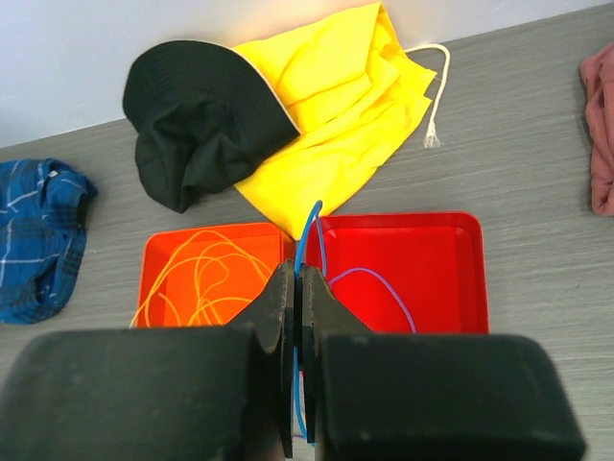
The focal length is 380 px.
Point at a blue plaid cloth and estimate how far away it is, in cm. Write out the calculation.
Pixel: (43, 192)
Endpoints: (48, 159), (48, 317)
Size in pixels = 317 - 159 = 158 px
True size ~ 23.1 cm
Depth = focal length * true size / size in pixels = 380 * 23.1 / 158 = 55.6 cm
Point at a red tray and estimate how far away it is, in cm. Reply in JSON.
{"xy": [427, 254], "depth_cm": 43.6}
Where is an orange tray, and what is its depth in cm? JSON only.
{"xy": [209, 273], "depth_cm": 49.7}
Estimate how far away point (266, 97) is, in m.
0.419
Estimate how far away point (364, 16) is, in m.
0.418
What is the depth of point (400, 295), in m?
0.432
